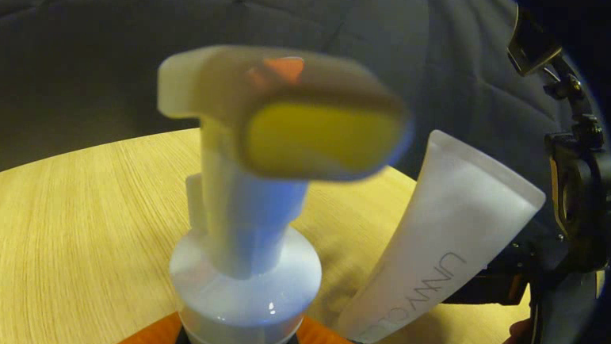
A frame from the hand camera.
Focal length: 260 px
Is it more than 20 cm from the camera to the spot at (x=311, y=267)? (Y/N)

N

